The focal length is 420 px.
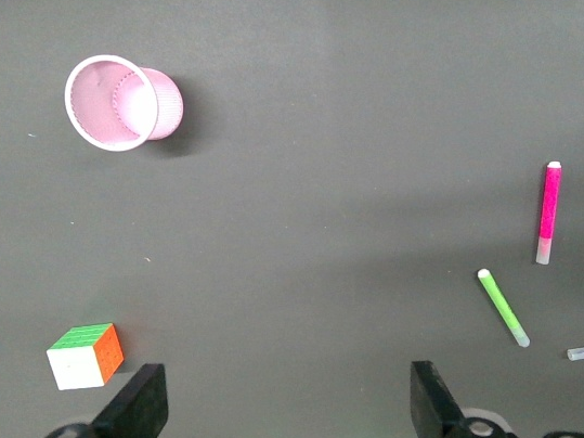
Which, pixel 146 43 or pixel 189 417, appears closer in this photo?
pixel 146 43

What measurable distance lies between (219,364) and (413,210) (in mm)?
349

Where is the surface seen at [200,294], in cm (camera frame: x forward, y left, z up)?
(57.7, 12.3, -10.3)

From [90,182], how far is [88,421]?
37.0cm

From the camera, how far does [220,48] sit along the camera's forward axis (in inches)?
19.34

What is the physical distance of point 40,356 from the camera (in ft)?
2.020

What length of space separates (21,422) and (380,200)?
0.631 m

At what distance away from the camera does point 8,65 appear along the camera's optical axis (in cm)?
51.1

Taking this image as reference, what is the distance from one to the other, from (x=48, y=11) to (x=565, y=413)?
0.869 meters

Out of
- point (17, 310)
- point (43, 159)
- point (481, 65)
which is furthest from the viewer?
point (17, 310)

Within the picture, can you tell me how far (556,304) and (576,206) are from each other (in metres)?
0.138

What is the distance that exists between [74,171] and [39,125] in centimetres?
6.5

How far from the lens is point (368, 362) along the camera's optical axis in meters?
0.592

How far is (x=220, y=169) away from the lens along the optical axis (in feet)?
1.736

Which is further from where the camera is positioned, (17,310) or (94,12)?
(17,310)

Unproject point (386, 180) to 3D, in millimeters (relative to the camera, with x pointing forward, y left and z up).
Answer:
(521, -118, 48)

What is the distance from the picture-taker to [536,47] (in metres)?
0.469

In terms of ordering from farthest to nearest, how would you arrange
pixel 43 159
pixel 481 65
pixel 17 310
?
1. pixel 17 310
2. pixel 43 159
3. pixel 481 65

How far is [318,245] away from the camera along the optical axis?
54.9cm

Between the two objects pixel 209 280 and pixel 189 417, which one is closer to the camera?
pixel 209 280

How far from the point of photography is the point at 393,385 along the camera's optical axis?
1.966 ft

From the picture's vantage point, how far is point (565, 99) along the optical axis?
1.583ft

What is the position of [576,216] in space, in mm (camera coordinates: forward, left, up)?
(519, -368, 4)
